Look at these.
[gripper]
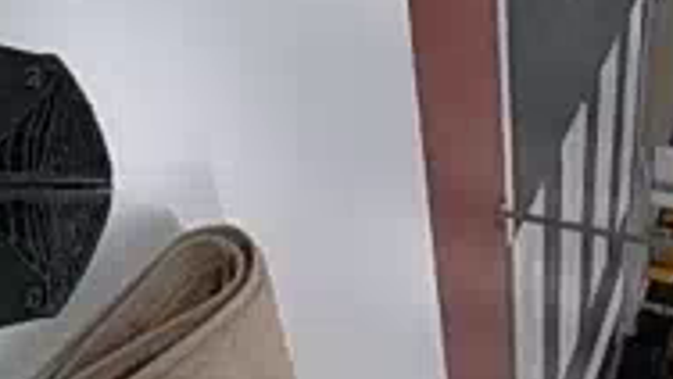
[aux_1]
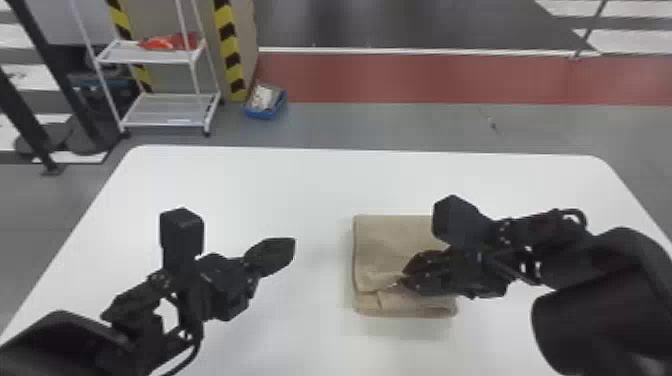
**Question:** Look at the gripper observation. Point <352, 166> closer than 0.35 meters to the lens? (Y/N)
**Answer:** N.

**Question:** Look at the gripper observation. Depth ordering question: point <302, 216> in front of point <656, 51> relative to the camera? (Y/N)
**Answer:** Y.

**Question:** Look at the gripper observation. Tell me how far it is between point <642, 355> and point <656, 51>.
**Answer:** 3.68 meters.

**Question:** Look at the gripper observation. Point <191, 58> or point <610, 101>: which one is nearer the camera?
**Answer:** Point <191, 58>.

